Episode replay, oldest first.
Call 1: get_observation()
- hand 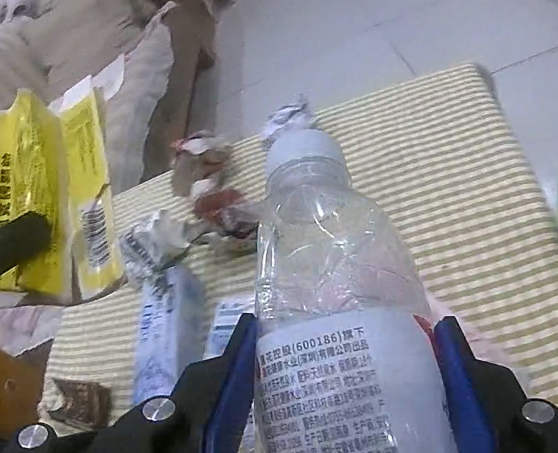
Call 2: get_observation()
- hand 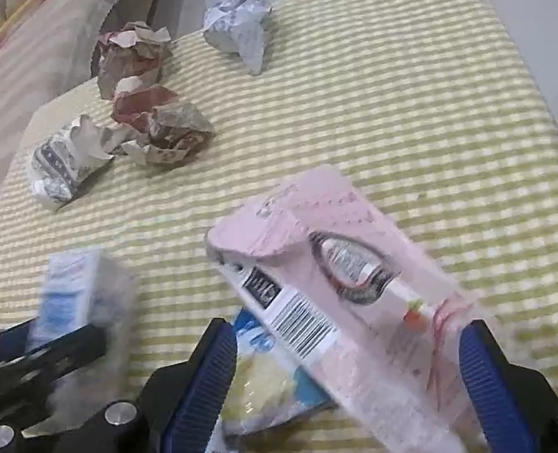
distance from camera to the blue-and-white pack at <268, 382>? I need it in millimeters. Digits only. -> 195
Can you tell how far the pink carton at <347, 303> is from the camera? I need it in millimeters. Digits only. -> 180
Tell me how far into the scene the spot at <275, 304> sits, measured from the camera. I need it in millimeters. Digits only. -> 212
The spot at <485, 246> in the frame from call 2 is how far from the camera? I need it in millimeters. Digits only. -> 204
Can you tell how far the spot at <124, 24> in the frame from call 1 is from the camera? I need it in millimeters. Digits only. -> 1532
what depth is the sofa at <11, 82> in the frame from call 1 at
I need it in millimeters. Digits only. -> 1378
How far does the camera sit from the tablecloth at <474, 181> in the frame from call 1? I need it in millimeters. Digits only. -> 333
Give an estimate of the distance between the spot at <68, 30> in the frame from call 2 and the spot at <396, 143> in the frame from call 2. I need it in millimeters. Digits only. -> 902
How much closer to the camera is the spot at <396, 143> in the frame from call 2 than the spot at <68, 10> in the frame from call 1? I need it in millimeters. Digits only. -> 1253
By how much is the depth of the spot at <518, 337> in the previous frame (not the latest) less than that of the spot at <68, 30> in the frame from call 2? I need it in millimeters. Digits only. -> 602
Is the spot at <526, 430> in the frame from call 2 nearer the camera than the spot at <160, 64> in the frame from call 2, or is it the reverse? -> spot at <526, 430> in the frame from call 2
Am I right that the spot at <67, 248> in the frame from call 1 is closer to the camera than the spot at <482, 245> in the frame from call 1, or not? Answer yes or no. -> Yes.
